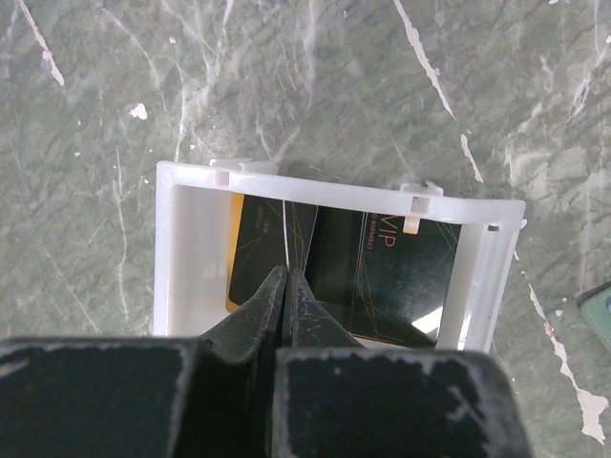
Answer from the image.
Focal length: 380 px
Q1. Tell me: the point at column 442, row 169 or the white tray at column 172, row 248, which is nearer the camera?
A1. The white tray at column 172, row 248.

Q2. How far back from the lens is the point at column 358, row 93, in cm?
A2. 22.7 cm.

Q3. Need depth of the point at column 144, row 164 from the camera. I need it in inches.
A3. 10.6 in.

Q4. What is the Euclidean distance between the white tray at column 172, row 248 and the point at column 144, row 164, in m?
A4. 0.111 m.

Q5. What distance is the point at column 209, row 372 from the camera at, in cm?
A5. 4.0 cm.

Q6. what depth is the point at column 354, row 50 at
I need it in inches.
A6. 8.8 in.

